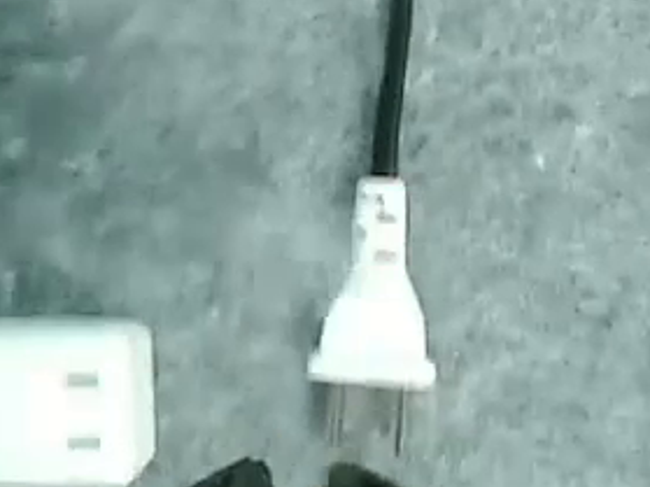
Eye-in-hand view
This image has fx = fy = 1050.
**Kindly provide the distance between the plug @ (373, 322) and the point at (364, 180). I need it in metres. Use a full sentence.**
From the plug @ (373, 322) to the point at (364, 180) it is 0.027 metres.

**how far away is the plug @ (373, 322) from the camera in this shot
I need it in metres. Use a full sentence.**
The z-distance from the camera to the plug @ (373, 322) is 0.193 metres.

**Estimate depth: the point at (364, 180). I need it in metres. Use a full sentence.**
The point at (364, 180) appears at a camera distance of 0.198 metres.

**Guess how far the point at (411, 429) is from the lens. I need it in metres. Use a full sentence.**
The scene depth at the point at (411, 429) is 0.205 metres.

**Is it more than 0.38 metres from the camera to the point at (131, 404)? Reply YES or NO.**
NO

